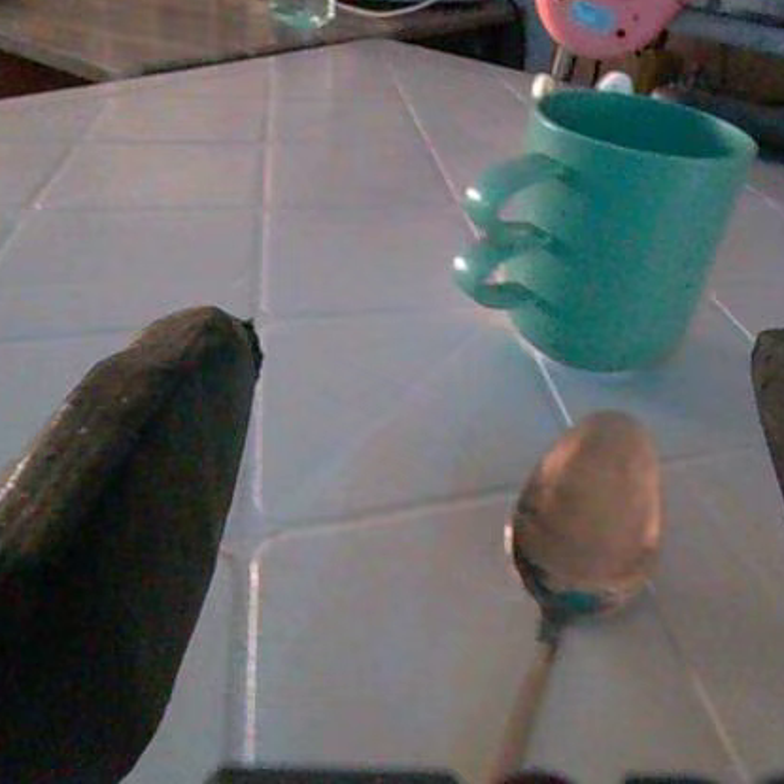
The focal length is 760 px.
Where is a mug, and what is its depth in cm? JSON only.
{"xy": [614, 227], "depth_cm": 24.7}
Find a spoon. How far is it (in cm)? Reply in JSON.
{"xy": [580, 550], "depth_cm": 19.5}
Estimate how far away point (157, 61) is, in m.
0.616
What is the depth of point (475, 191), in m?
0.243
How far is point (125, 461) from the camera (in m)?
0.065
